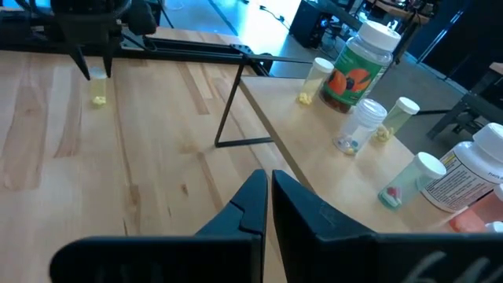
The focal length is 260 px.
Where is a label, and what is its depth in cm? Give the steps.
Position in the image: (354, 77)
Opposite edges: (340, 101), (364, 58)
Span in the image = √((364 - 340)² + (101 - 58)²) = 49 px
Physical span ≈ 6.3 cm
Distance from the camera = focal length × physical span / span in the image = 260 × 6.3 / 49 = 33.4 cm
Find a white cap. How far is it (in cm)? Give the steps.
Position in the image: (376, 34)
Opposite edges: (362, 27), (397, 44)
Span in the image = √((397 - 362)² + (44 - 27)²) = 39 px
Physical span ≈ 4.9 cm
Distance from the camera = focal length × physical span / span in the image = 260 × 4.9 / 39 = 32.7 cm
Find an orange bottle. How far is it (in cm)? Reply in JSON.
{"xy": [484, 212], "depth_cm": 24.1}
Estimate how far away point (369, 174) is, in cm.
28.6
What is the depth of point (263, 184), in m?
0.089
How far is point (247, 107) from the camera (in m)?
0.568
